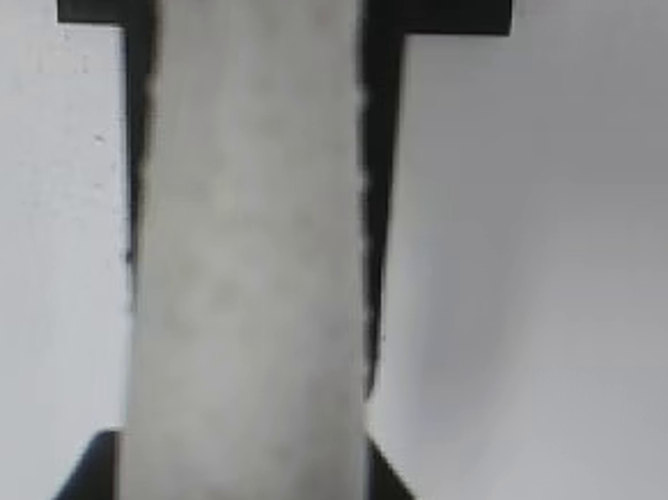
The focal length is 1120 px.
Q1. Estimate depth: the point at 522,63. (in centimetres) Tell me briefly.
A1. 20.4 centimetres, roughly.

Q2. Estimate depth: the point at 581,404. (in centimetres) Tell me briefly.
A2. 24.0 centimetres, roughly.

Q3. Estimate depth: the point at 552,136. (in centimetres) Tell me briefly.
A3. 21.1 centimetres, roughly.

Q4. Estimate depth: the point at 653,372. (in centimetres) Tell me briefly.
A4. 23.6 centimetres, roughly.

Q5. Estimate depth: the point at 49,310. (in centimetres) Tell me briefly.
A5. 22.7 centimetres, roughly.

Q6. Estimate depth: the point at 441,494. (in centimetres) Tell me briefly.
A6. 25.1 centimetres, roughly.

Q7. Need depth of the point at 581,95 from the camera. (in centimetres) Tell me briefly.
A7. Estimated at 20.7 centimetres.

